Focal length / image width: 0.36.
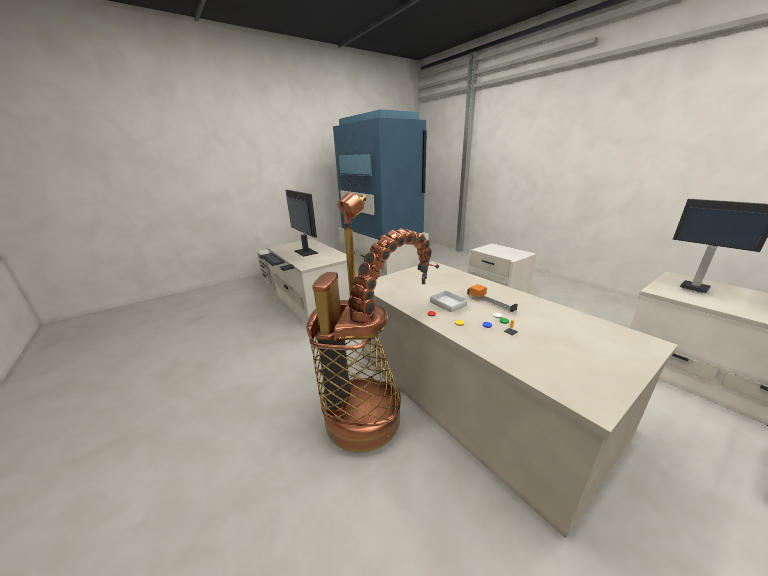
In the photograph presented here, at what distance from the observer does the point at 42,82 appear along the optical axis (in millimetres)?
3206

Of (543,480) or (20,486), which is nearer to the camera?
(543,480)

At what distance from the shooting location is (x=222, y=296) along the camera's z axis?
440.8cm

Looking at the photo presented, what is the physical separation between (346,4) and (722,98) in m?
4.135

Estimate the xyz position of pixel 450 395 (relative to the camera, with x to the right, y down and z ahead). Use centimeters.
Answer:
(44.7, 72.3, 199.7)

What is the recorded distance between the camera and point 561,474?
1452 millimetres

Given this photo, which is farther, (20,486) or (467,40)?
(467,40)

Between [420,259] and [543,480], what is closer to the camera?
[543,480]

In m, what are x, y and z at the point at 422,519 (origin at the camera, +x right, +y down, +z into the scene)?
(0.212, 1.276, 1.636)

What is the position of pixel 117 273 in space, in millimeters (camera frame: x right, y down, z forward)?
(-3658, -199, 4076)

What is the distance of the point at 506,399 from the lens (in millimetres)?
1610

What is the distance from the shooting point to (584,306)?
3.797 m

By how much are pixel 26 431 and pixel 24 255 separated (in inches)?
97.48

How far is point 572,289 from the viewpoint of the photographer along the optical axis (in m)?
4.269

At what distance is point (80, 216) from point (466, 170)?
224.49 inches

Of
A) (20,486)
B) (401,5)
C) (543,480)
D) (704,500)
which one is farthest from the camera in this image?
(401,5)

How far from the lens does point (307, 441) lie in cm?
210.9

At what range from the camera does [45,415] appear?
240.1cm

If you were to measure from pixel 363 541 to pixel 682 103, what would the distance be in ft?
16.141

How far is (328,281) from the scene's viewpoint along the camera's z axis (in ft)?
5.809

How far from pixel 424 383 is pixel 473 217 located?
4280 mm

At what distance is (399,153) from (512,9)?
88.98 inches

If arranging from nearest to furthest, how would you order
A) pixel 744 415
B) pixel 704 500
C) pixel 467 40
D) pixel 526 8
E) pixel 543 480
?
pixel 543 480
pixel 704 500
pixel 744 415
pixel 526 8
pixel 467 40
